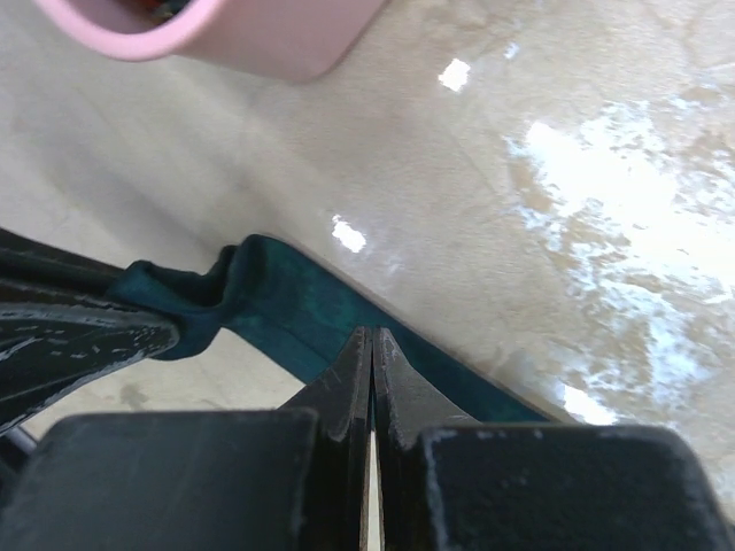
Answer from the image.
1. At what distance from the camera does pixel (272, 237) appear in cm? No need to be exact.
19
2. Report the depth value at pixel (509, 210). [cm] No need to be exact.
16
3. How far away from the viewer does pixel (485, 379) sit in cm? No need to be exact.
17
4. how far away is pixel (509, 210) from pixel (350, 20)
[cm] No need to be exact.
8
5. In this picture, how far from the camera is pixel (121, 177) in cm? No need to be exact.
20
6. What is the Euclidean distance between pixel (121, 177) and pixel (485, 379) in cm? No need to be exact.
18
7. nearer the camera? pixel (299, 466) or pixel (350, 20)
pixel (299, 466)
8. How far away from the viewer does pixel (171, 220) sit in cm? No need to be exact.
20
